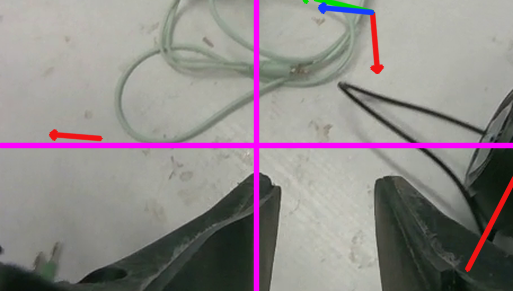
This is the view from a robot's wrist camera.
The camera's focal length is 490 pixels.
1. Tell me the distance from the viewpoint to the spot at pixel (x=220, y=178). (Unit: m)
0.370 m
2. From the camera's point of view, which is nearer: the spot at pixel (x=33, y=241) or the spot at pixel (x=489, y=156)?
the spot at pixel (x=489, y=156)
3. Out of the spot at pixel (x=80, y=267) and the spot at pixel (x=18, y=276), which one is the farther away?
the spot at pixel (x=80, y=267)
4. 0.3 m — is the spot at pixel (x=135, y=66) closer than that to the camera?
no
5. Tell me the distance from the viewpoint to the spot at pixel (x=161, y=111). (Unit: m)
0.400 m
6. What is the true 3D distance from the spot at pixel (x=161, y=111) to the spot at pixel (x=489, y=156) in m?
0.249 m
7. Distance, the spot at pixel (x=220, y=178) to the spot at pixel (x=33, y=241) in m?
0.144 m
